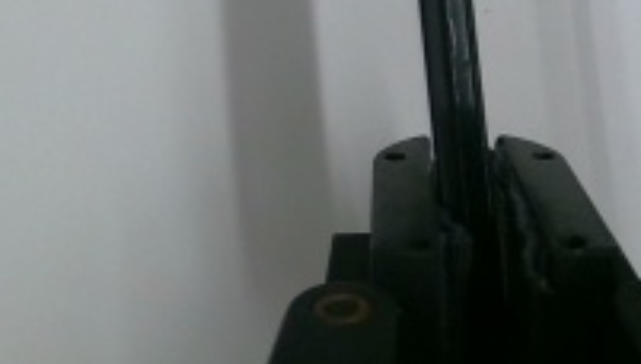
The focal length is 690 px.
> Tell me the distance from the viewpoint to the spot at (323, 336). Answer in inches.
2.7 in or so.
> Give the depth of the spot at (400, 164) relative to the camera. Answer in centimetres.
Approximately 10.2 cm.
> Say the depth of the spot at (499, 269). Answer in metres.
Roughly 0.090 m from the viewpoint.
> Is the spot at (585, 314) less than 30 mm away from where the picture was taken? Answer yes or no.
no
